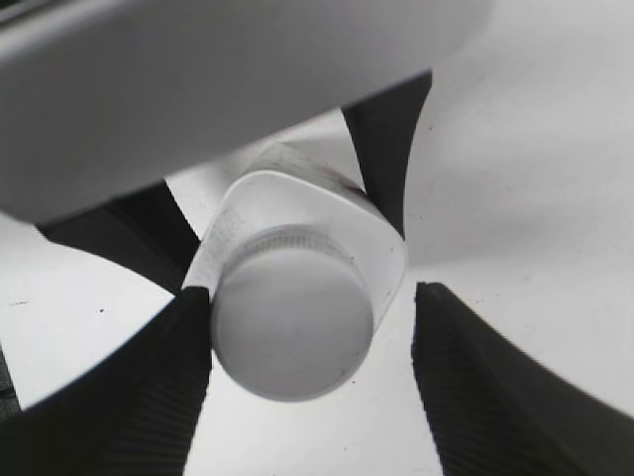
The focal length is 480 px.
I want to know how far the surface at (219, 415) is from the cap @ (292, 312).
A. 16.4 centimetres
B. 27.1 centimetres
A

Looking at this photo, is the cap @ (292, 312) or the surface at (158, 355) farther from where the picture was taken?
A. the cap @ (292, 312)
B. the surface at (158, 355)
A

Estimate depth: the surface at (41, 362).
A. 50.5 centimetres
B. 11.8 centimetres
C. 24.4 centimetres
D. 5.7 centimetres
C

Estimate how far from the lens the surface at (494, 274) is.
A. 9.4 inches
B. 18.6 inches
A

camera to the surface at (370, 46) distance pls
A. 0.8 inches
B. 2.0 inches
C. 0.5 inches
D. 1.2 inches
B

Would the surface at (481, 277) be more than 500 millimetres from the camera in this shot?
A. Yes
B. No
B

